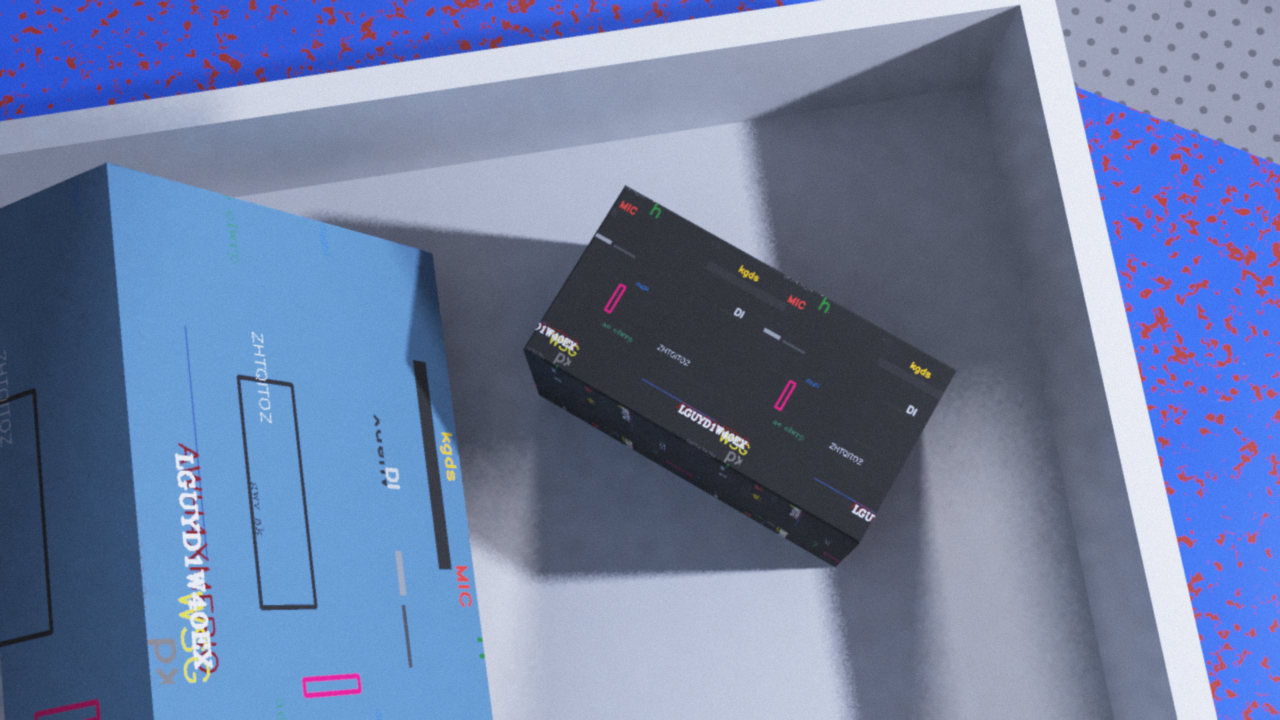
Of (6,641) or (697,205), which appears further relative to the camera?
(697,205)

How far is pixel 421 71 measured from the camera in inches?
21.77

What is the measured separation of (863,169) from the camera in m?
0.619

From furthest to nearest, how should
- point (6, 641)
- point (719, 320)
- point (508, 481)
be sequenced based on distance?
point (508, 481), point (719, 320), point (6, 641)

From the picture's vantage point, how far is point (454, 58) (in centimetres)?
55.4

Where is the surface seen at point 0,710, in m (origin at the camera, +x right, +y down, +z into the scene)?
(-0.223, 0.122, 0.579)

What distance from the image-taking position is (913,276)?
0.610 meters

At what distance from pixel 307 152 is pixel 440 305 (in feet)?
0.239

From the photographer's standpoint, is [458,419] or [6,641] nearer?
[6,641]

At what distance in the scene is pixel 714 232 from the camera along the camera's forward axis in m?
0.614

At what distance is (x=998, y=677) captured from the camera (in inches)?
22.72

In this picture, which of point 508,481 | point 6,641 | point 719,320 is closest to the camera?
point 6,641

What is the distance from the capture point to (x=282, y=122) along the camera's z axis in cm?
55.8

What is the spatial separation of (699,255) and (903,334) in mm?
106

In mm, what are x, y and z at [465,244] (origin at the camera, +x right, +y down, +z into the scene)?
(-65, -43, 614)

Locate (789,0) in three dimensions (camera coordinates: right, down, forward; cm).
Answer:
(5.8, -13.8, 63.8)

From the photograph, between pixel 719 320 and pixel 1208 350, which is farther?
pixel 1208 350

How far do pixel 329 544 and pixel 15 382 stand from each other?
0.332 ft

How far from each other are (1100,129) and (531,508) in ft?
0.841

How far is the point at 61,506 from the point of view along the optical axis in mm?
452

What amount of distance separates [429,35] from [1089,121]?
0.253m

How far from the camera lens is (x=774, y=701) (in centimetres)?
57.6

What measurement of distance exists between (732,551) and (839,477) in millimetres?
81
